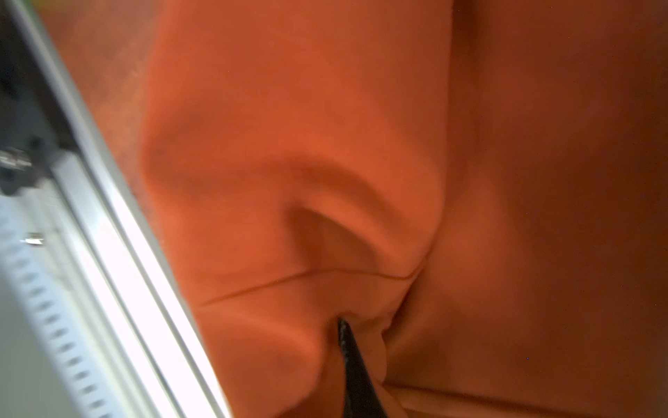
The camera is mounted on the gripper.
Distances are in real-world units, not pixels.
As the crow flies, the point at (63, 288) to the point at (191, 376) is 0.111 m.
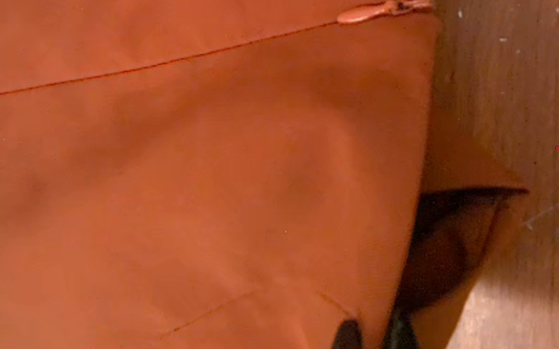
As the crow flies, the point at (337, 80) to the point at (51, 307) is 0.129 m.
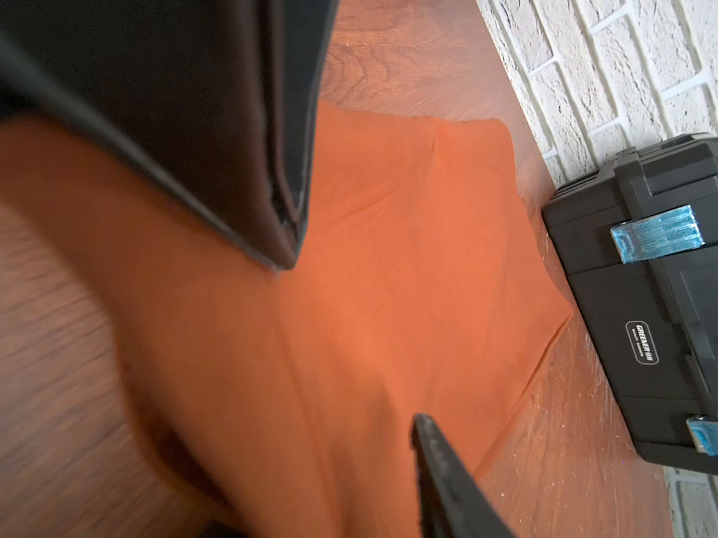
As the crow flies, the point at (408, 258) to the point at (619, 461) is 0.494 m.
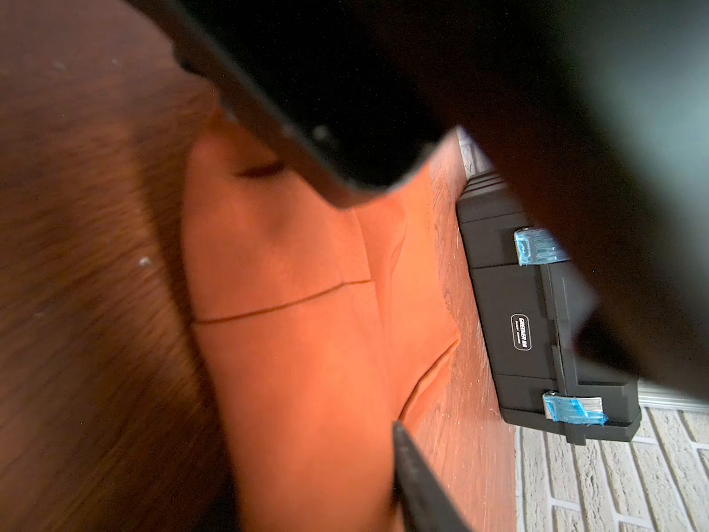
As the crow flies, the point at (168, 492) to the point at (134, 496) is 0.009 m.
